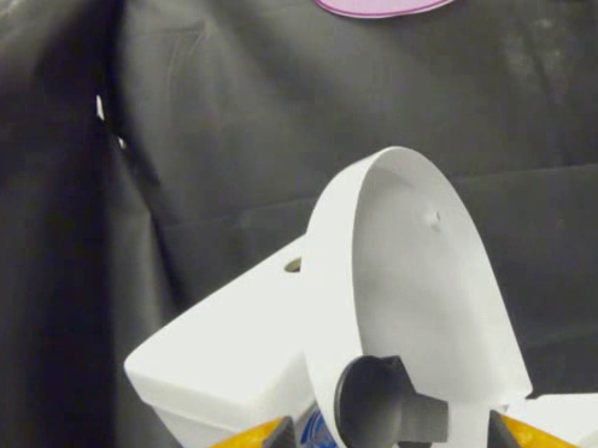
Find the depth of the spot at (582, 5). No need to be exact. 45 cm
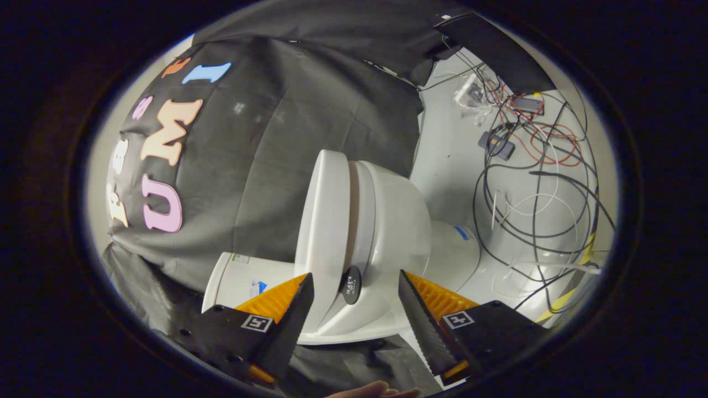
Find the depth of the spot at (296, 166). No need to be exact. 70 cm
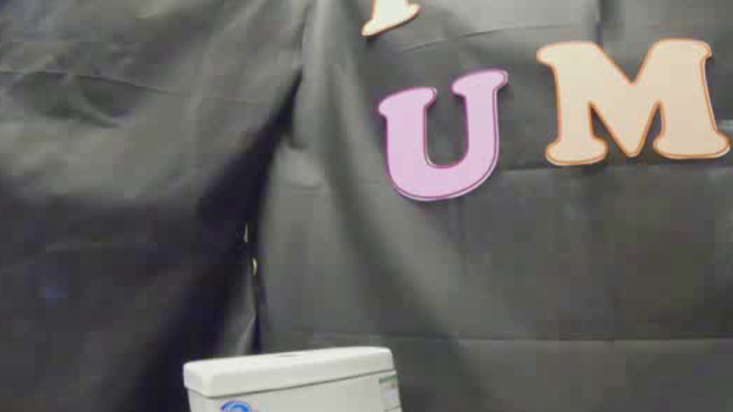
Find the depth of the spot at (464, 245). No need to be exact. 91 cm
